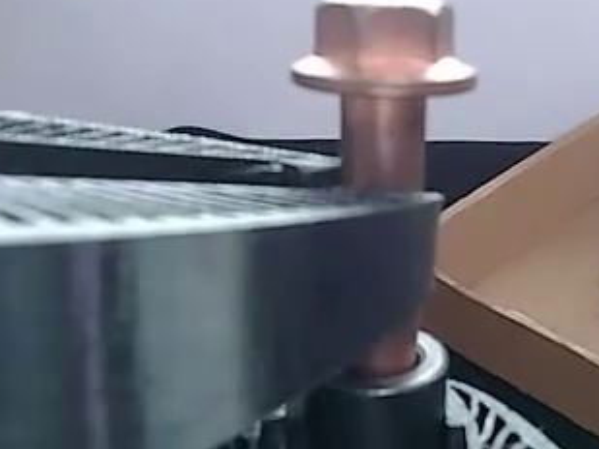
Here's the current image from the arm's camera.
The camera sees the spot at 598,246 at a depth of 407 mm.
The range from the camera to the spot at 394,420 is 113 mm.
By my estimate, the bolt at 384,70 is 95 mm from the camera.
Relative to the camera, the spot at 433,362 sits at a depth of 117 mm.
